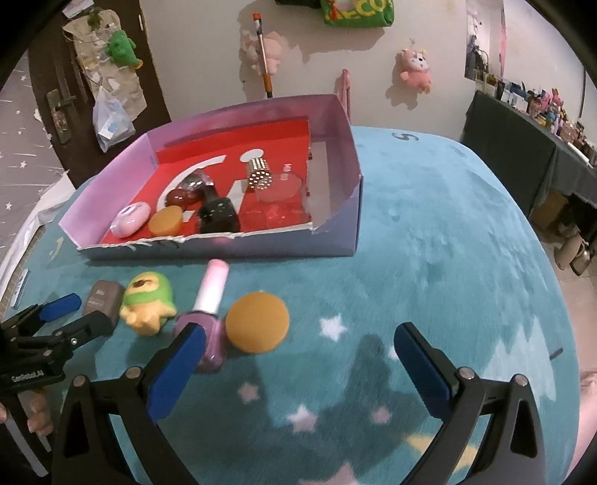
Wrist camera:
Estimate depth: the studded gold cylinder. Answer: 21.1 cm
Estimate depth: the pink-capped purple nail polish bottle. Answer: 12.8 cm
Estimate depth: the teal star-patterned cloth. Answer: 15.3 cm
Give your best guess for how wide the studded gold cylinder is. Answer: 2.3 cm
